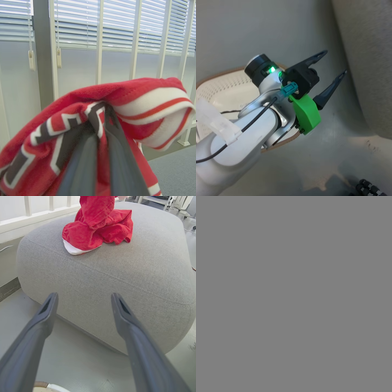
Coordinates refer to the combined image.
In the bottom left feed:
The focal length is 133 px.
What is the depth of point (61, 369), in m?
0.432
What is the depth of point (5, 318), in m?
0.540
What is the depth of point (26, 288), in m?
0.477
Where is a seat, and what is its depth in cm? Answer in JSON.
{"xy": [123, 274], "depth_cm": 31.4}
